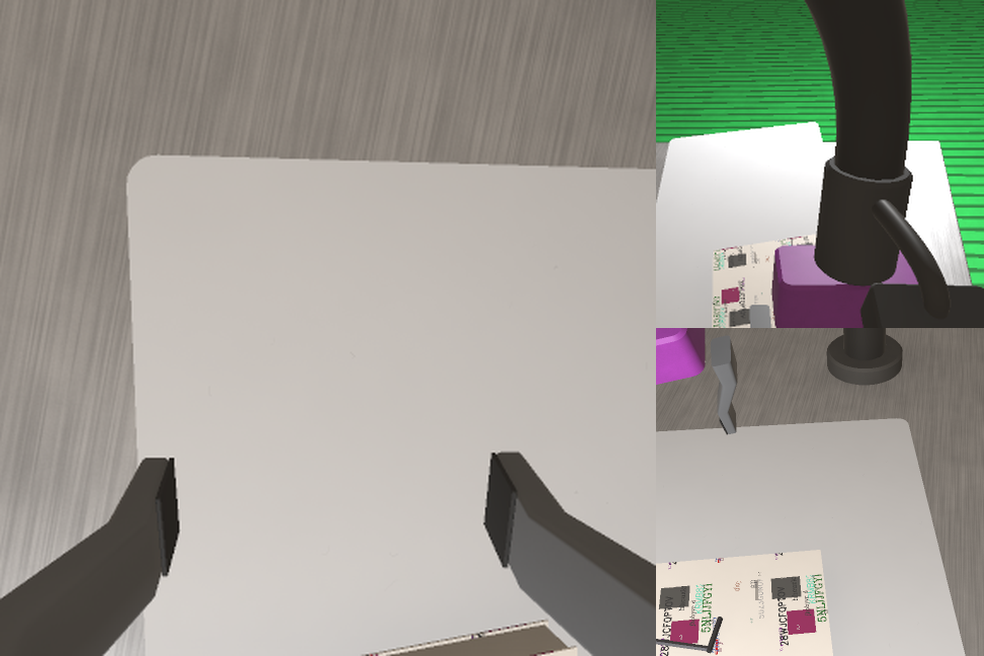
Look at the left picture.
Between the spot at [381, 650] and the spot at [19, 403], the one that comes first in depth is the spot at [19, 403].
From the viewpoint of this photo, the spot at [103, 509] is 24.3 centimetres away.
Seen from the camera, the spot at [323, 580] lies at a depth of 26.6 centimetres.
Looking through the camera, the spot at [479, 87] is about 26.3 centimetres away.
The direct distance between the spot at [19, 403] and the spot at [407, 479] works out to 15.4 centimetres.
Measured from the camera, the spot at [407, 137] is 25.8 centimetres away.
The photo places the spot at [407, 479] at a depth of 27.1 centimetres.
The estimated distance from the spot at [103, 509] to the spot at [381, 650] is 13.2 centimetres.
